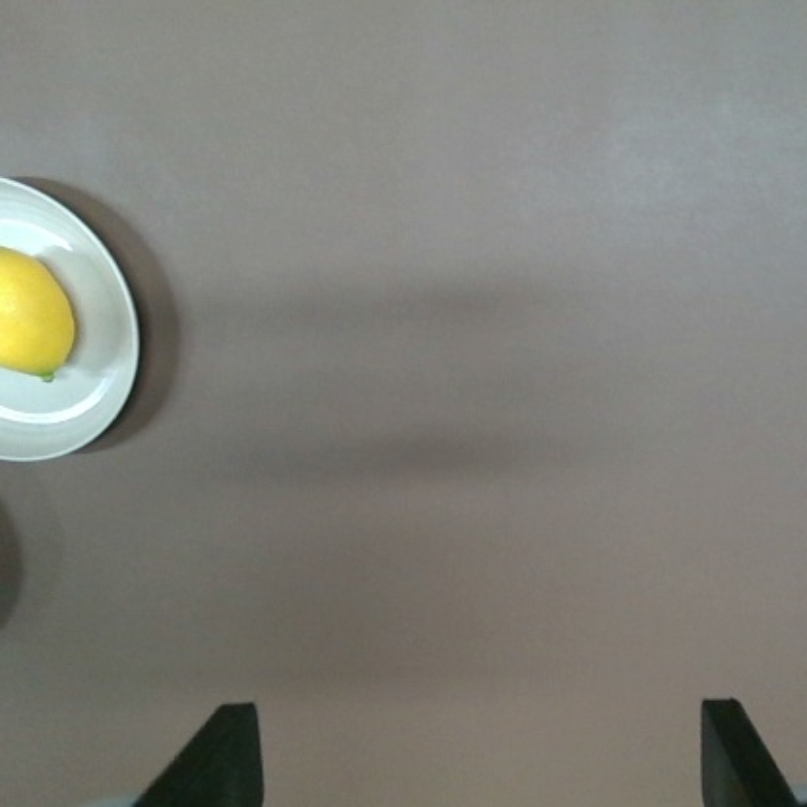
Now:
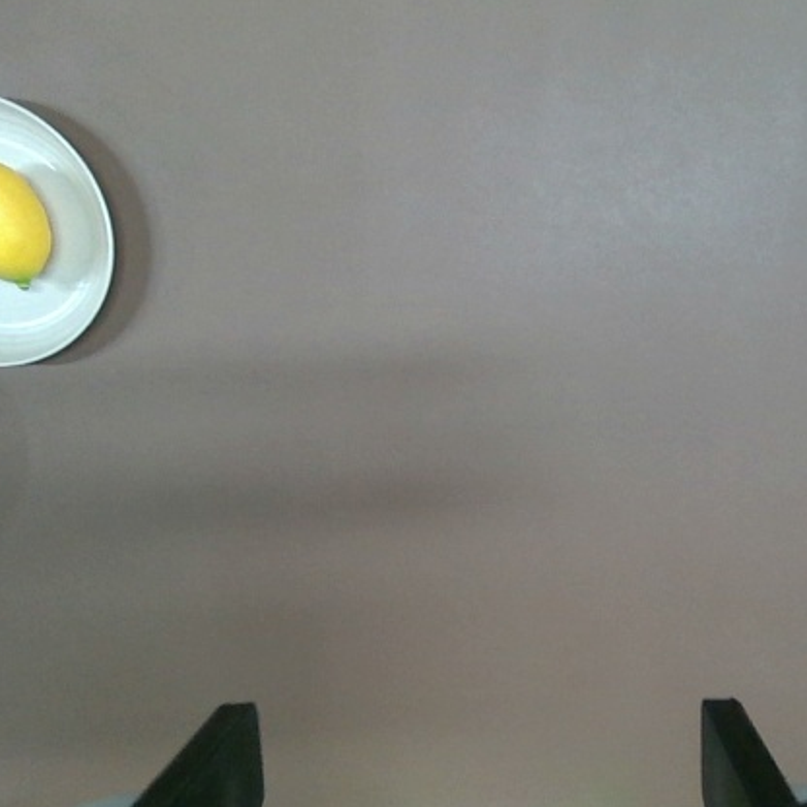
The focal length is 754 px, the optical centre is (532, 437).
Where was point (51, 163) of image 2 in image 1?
[69, 245]
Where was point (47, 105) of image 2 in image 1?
[63, 182]
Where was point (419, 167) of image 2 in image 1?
[466, 232]
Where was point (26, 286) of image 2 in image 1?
[50, 378]
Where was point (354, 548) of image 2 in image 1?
[406, 638]
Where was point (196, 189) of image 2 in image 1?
[224, 264]
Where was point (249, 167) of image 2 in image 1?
[279, 239]
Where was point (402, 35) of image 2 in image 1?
[443, 85]
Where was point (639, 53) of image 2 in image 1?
[715, 91]
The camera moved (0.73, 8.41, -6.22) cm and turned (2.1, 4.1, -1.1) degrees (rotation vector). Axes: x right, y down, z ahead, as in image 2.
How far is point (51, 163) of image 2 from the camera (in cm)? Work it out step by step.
Same point in image 1: (69, 245)
Lens distortion: small
Without the rotation = (69, 245) rotated by (-2.1, -4.1, 1.1) degrees = (0, 256)
Parallax in y = 256 - 163 = 93 px
Pixels from centre = 256 - 437 = -181 px
Depth = (focal length * move down - pixels from centre * move ahead) / parallax = (754 * 8.41 - (-181) * (-6.22)) / 93 = (6341.14 - 1125.82) / 93 = 5215.32 / 93 = 56.1 cm
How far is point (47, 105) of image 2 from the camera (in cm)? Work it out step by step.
Same point in image 1: (63, 182)
Lens distortion: small
Without the rotation = (63, 182) rotated by (-2.1, -4.1, 1.1) degrees = (-4, 191)
Parallax in y = 191 - 105 = 86 px
Pixels from centre = 191 - 437 = -246 px
Depth = (focal length * move down - pixels from centre * move ahead) / parallax = (754 * 8.41 - (-246) * (-6.22)) / 86 = (6341.14 - 1530.12) / 86 = 4811.02 / 86 = 55.9 cm
